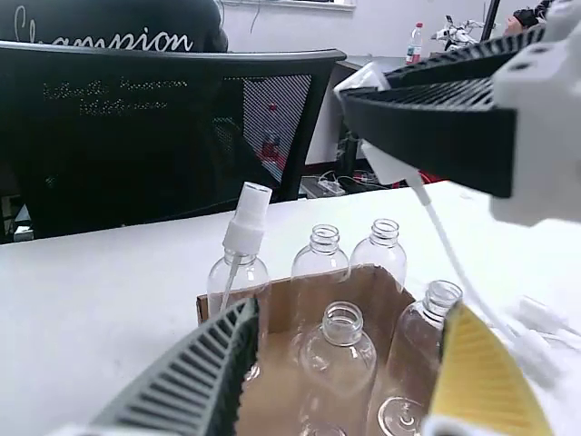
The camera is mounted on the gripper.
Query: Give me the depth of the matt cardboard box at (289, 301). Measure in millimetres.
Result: Estimated at 335mm.
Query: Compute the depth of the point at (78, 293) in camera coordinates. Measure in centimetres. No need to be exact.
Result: Roughly 40cm from the viewpoint.
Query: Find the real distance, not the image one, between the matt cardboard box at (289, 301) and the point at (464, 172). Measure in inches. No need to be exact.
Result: It's about 10in.
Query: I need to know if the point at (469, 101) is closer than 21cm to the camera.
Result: Yes.
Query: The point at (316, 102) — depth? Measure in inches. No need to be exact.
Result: I'd estimate 28in.
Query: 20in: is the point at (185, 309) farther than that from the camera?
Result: No.
